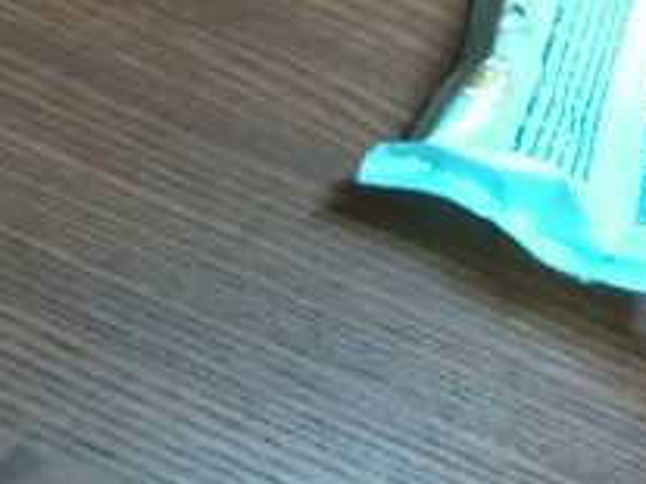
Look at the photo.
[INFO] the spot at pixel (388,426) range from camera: 222 millimetres.
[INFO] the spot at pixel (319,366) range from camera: 223 millimetres.
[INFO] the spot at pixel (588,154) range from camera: 226 millimetres.
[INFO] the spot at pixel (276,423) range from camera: 215 millimetres.
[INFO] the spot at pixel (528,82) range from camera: 229 millimetres.
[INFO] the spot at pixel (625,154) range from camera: 230 millimetres.
